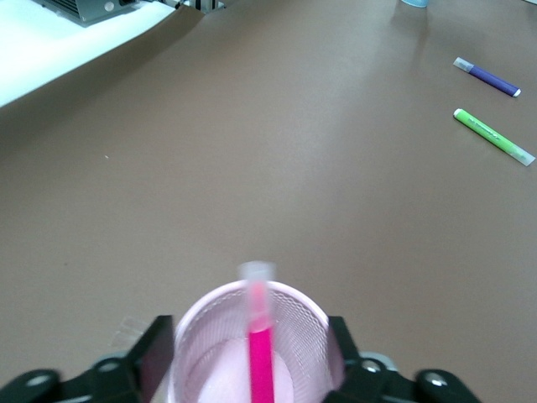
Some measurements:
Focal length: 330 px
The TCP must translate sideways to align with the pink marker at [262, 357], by 0.6 centimeters right.
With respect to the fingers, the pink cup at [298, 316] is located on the right.
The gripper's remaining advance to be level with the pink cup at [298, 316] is 3.0 centimeters.
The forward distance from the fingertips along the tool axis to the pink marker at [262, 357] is 0.5 centimeters.
